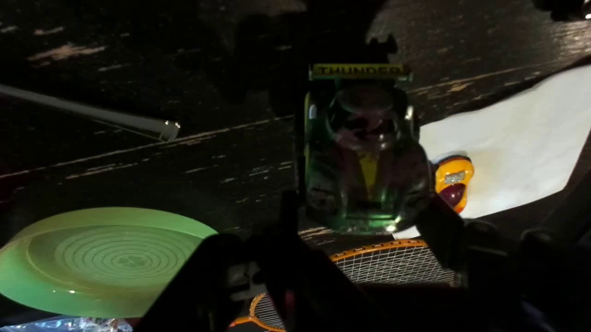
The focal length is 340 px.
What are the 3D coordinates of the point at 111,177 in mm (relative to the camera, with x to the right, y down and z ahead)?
(-119, 6, 216)

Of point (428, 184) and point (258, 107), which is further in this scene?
point (258, 107)

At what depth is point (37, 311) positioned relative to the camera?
35.0 centimetres

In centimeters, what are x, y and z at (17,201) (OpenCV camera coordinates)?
(-18.2, 2.2, 21.9)

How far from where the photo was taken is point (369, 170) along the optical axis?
12.8 centimetres

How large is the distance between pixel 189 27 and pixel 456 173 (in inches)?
8.04

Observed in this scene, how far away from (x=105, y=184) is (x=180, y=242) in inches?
3.24

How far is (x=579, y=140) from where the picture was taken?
264mm

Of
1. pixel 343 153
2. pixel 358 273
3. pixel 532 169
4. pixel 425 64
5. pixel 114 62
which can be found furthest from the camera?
pixel 358 273

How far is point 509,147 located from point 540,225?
190 millimetres

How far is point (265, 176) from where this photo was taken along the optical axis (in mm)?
240

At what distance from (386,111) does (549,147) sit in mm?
209

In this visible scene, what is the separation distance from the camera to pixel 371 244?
34.4cm

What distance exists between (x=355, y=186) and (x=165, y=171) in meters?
0.142

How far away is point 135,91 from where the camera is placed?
170 millimetres

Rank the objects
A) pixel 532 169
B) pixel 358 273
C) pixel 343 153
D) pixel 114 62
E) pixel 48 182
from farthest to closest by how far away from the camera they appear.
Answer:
pixel 358 273 → pixel 532 169 → pixel 48 182 → pixel 114 62 → pixel 343 153

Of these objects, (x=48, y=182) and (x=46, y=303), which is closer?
(x=48, y=182)

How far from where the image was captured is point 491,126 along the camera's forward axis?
0.764 ft

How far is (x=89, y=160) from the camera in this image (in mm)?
202

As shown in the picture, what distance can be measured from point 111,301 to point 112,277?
4.1 cm

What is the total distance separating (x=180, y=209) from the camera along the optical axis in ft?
0.832

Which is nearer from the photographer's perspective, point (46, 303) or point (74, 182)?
point (74, 182)

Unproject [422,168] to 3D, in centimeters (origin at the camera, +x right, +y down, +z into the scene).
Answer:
(4.8, 0.0, 13.0)
